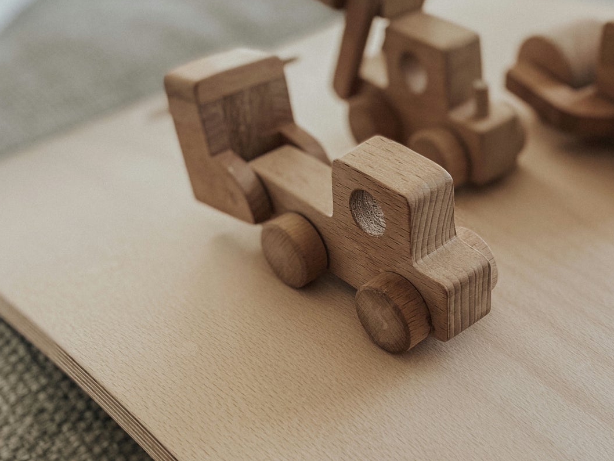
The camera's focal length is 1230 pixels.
(1) What is the true length of the natural beech wood toy at [331, 202], not its size in pixels? (in centimeters) Just the number.
Solution: 11.9
(2) How wide does the hand have to open to take the round wooden wheel at [393, 313]? (in centimeters) Just the number.
Solution: 2.3
(3) How wide does the natural beech wood toy at [331, 202] measure? (in centimeters) Just the number.
Solution: 5.1
(4) Is the rear wheel at [294, 249] more than 4 cm wide, edge to edge? True or false?
Solution: false
